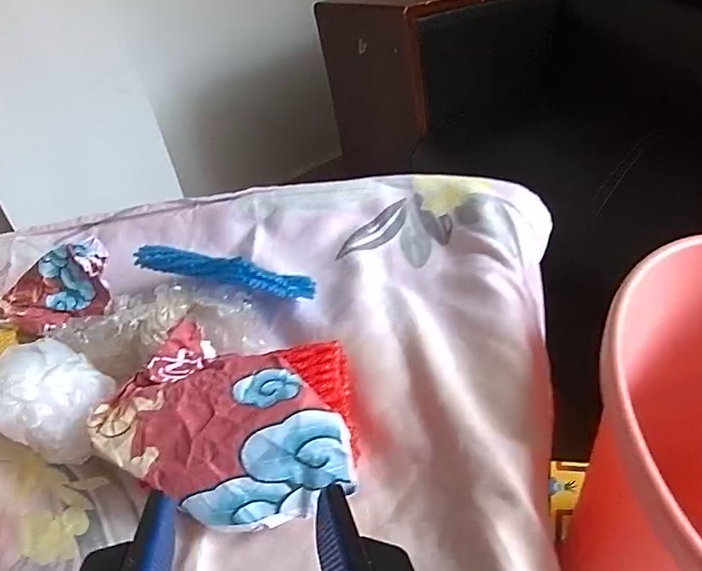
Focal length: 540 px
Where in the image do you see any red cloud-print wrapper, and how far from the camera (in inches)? (232, 437), 7.1 in
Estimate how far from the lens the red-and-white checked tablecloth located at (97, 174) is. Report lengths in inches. This photo doesn't show any red-and-white checked tablecloth.
